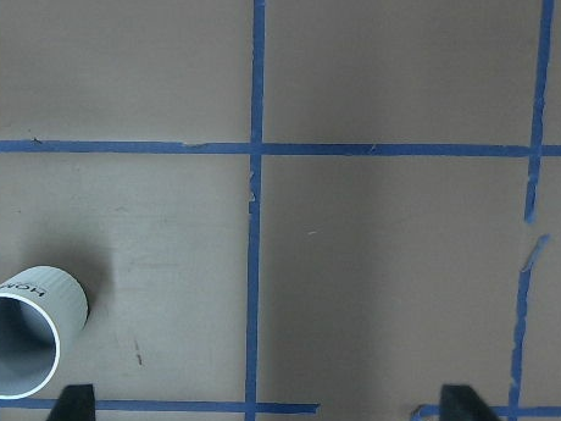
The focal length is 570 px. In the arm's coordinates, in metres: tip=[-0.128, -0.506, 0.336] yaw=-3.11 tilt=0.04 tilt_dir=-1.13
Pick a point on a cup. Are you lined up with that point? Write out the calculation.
Cup: pixel (5, 339)
Where the gripper would land: (241, 229)
Offset right in the image ≈ -0.209 m
Offset up in the image ≈ -0.089 m
Image right, in the arm's axes = (cos(yaw), sin(yaw)) = (cos(-3.11), sin(-3.11)) = (-1.000, -0.032)
Image up, in the arm's axes = (-sin(yaw), cos(yaw)) = (0.032, -1.000)
Move = offset right × image right + offset up × image up = -0.209 × (-1.000, -0.032) + (-0.089) × (0.032, -1.000) = (0.206, 0.096) m
New position = tip + move = (-0.128, -0.506) + (0.206, 0.096) = (0.078, -0.410) m
Distance to move = √(0.206² + 0.096²) = 0.227 m
Lined up (within 0.02 m)? 0.227 ≥ 0.02, so no
